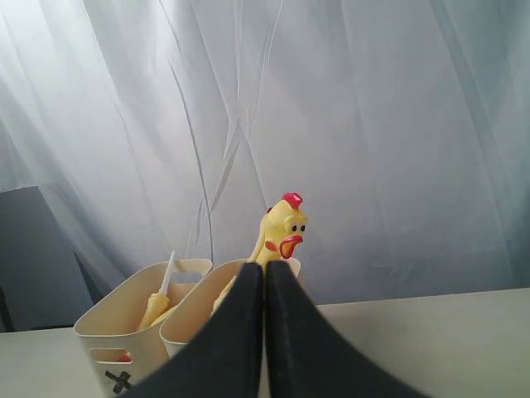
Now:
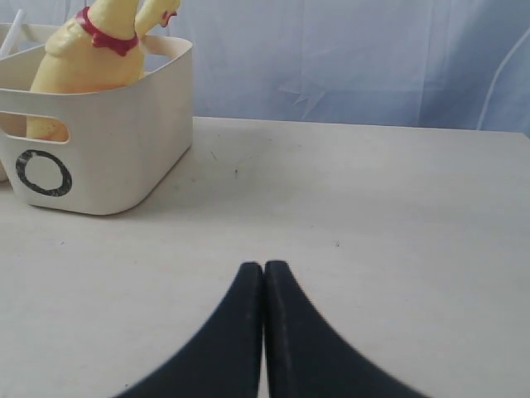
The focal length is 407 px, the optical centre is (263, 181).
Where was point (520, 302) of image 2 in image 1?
out of view
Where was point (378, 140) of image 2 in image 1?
[476, 310]
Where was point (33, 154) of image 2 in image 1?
hidden
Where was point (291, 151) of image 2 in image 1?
[397, 334]
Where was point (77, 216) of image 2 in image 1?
out of view
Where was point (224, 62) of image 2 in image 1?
[321, 251]
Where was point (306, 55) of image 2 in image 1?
[390, 235]
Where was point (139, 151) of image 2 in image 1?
hidden
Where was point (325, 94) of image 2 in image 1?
[414, 264]
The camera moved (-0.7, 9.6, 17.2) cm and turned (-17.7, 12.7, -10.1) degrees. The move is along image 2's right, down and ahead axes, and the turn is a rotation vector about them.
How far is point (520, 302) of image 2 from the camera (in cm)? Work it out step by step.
In image 1: out of view, so can't triangulate
Depth by eye ≈ 36.4 cm
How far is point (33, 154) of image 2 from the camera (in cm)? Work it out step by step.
In image 1: hidden, so can't triangulate
Depth by eye ≈ 41.4 cm
